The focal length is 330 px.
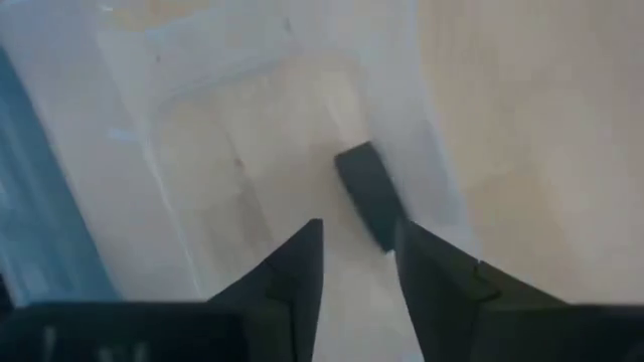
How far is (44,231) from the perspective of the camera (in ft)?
0.548

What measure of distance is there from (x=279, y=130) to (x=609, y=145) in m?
0.174

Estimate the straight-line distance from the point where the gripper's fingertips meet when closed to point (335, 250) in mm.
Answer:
67

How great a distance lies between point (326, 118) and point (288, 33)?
48 mm

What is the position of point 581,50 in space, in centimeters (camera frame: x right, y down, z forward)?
(13.4, -6.7, 16.8)

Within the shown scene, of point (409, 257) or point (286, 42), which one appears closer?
point (409, 257)

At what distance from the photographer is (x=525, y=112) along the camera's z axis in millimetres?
169

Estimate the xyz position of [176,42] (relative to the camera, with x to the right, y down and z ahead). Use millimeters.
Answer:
(-75, -71, 168)

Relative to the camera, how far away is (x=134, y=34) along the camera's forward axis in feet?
0.550

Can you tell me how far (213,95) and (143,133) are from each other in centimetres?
4.2

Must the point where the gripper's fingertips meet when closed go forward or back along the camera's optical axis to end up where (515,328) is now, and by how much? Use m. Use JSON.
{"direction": "back", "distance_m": 0.059}

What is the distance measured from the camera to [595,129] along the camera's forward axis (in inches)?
6.69

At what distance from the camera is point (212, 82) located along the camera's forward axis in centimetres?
16.9

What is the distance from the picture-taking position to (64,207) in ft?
0.563

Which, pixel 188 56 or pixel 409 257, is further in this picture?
pixel 188 56

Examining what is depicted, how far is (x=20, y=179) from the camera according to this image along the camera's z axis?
166 mm

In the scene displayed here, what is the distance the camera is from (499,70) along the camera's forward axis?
0.168m

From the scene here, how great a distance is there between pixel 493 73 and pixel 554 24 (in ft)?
0.132

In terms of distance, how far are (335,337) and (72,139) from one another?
175mm

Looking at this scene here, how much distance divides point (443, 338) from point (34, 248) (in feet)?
0.636

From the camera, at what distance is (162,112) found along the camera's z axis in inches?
6.69

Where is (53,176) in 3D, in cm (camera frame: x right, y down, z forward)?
(-14.2, -0.2, 17.1)

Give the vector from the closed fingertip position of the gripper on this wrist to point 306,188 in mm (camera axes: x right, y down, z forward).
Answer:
(-19, -14, 62)

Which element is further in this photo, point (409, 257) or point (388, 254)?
point (388, 254)

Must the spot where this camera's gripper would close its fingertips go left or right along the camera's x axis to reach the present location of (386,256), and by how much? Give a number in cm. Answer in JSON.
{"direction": "right", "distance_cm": 2.3}
